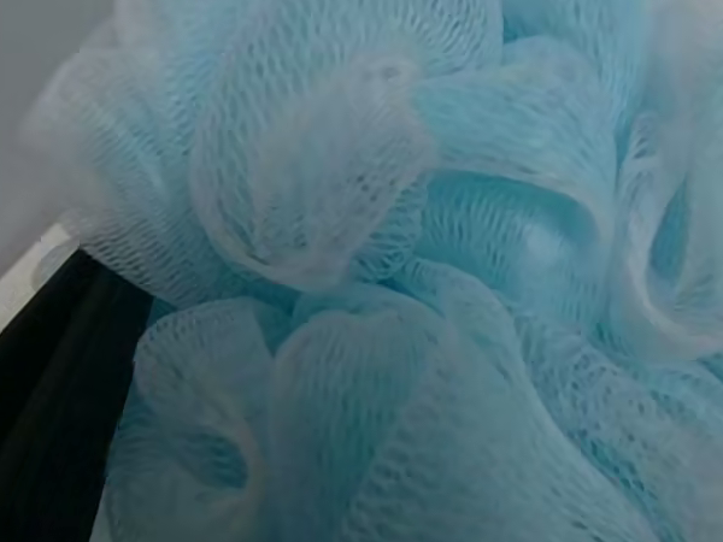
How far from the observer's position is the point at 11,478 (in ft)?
0.241

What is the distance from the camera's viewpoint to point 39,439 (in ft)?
0.255

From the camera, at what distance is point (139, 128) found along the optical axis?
8.5 cm

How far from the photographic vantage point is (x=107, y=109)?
0.085 m

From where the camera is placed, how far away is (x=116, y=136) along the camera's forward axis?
0.278 ft

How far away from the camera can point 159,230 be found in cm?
8.7

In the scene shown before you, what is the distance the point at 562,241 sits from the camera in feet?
0.255

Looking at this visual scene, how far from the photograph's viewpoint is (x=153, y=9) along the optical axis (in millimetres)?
85
